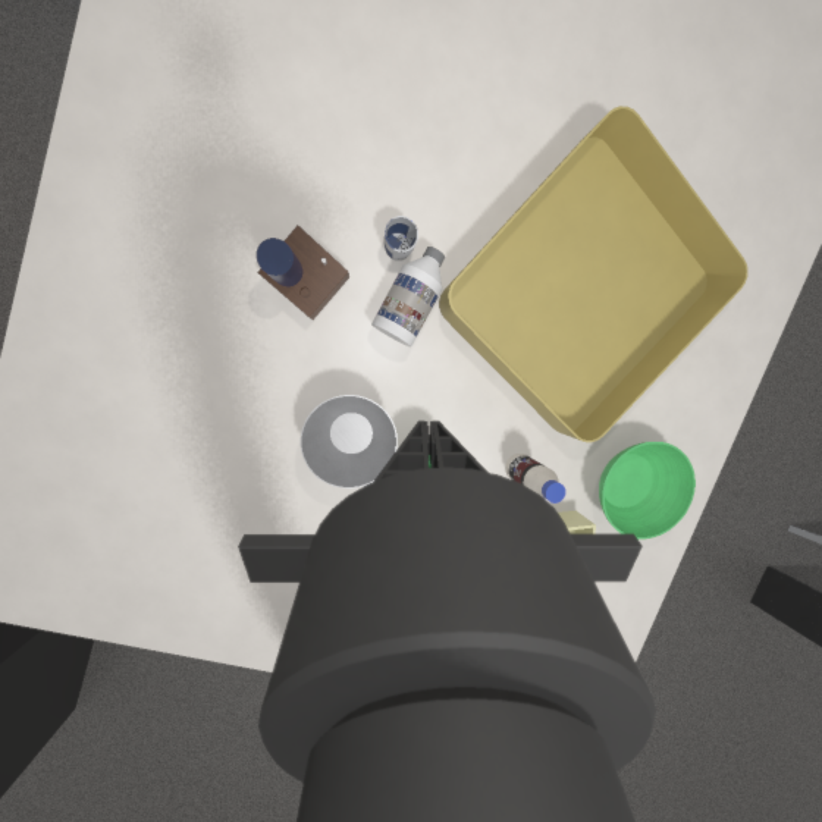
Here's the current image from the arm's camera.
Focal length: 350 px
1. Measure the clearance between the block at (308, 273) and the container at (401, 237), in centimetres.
6.4 centimetres
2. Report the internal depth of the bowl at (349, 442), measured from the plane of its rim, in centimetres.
6.3 centimetres
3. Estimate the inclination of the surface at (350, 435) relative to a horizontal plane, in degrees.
0 deg
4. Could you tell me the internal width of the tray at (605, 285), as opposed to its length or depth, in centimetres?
32.6 centimetres
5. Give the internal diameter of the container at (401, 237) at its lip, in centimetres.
4.3 centimetres
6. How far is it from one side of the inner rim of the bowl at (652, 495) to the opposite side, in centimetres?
16.4 centimetres
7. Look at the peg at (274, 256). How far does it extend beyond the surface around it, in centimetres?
6.6 centimetres
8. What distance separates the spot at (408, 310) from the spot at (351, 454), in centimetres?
24.1 centimetres
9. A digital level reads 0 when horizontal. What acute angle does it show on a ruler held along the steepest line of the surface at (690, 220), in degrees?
90 deg
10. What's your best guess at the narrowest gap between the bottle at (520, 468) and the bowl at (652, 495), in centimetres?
9.9 centimetres
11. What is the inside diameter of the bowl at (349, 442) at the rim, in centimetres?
13.2 centimetres
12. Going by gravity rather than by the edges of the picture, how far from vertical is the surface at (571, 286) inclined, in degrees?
90 deg
